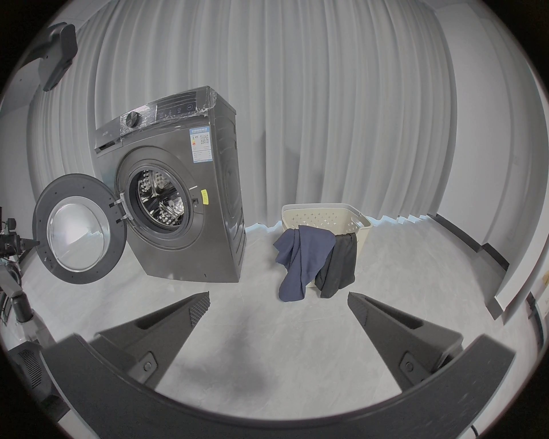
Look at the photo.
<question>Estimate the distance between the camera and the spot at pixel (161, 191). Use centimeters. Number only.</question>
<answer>76.8</answer>
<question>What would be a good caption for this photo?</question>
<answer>A robot gripper faces a front-loading washing machine and a basket of laundry.</answer>
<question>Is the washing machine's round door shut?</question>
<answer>No, the washing machine's door is swung wide open.</answer>
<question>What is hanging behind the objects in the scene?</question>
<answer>A pale grey pleated curtain</answer>
